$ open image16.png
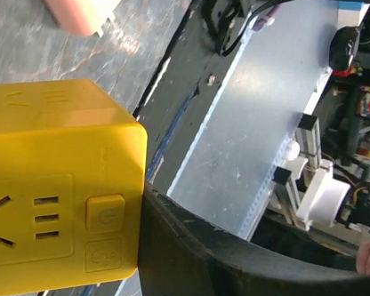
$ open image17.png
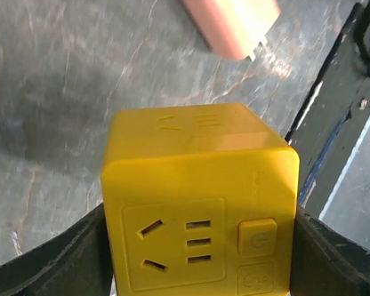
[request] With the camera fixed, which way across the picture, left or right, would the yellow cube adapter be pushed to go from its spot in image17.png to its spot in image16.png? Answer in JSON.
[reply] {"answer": "left"}
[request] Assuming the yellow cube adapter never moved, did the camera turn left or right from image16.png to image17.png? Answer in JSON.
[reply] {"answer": "left"}
